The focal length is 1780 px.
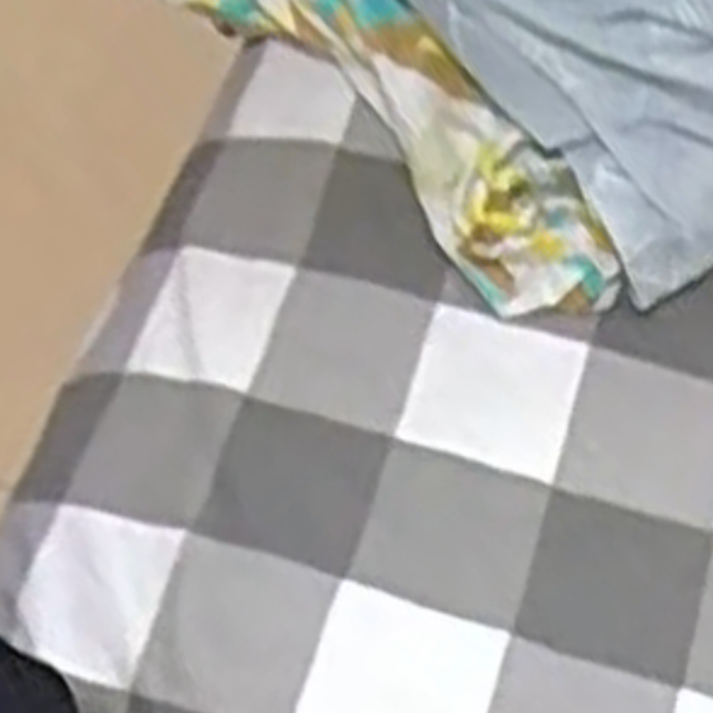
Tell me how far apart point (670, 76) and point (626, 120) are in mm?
24

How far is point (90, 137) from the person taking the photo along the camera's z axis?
1.43m

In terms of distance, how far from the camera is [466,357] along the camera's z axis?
26.44 inches

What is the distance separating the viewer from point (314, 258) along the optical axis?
2.306 feet

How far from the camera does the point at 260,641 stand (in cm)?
62.4

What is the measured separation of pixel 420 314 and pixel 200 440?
95 mm

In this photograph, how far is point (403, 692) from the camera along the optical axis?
1.998 feet

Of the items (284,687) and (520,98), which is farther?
(520,98)

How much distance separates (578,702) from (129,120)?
92.2cm

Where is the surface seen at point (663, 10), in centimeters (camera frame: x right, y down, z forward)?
(11.6, -13.1, 66.3)

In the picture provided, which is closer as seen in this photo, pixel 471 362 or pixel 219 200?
pixel 471 362

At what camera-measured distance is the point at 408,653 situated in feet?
2.02

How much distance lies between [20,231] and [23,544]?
0.76 m

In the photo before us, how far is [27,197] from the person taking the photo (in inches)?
55.92

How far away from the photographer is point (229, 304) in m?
0.70

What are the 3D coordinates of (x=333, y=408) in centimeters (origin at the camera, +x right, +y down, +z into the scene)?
(-0.8, 1.9, 67.3)

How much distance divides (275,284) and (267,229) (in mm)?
30

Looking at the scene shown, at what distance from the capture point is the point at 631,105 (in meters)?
0.67

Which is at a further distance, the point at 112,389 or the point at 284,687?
the point at 112,389

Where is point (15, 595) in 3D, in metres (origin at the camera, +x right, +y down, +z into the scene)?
(-0.122, 0.086, 0.672)

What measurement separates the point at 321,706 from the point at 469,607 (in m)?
0.06
